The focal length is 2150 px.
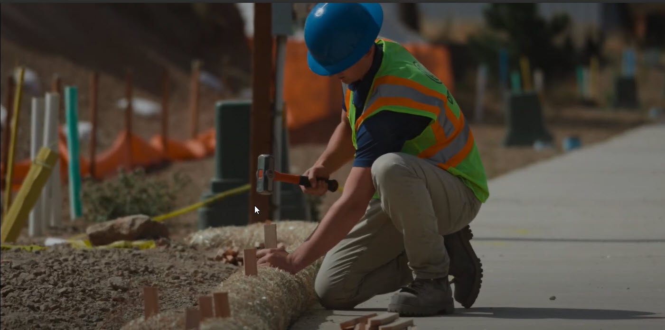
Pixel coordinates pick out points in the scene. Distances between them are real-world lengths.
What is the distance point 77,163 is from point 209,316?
10870 millimetres

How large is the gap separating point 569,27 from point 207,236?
59742 mm

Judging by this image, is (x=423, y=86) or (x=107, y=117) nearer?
(x=423, y=86)

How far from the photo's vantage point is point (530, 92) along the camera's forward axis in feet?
113

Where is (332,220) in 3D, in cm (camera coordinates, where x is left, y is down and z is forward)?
(0, 23, 893)

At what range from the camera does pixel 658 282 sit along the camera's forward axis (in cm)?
1116

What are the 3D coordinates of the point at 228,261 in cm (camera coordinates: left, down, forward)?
(60, 56, 1245)

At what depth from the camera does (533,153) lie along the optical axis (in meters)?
32.1

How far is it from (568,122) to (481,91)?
213 cm

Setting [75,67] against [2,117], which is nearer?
[2,117]

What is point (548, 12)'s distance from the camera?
7512 centimetres

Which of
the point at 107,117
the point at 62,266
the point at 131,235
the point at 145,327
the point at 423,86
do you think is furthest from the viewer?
the point at 107,117

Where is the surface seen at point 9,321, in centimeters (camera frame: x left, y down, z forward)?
(145, 71, 968)

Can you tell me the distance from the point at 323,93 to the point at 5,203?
25861 mm

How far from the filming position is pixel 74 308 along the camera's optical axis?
33.2 ft

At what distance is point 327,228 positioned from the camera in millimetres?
8937

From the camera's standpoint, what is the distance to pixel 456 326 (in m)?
8.99

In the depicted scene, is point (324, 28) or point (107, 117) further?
point (107, 117)

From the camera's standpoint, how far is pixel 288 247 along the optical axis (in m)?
12.7

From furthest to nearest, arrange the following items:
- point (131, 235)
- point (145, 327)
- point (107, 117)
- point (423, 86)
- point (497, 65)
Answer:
point (497, 65) → point (107, 117) → point (131, 235) → point (423, 86) → point (145, 327)

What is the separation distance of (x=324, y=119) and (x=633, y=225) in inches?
1042

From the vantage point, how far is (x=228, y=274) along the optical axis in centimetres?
1162

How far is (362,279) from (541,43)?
54.3m
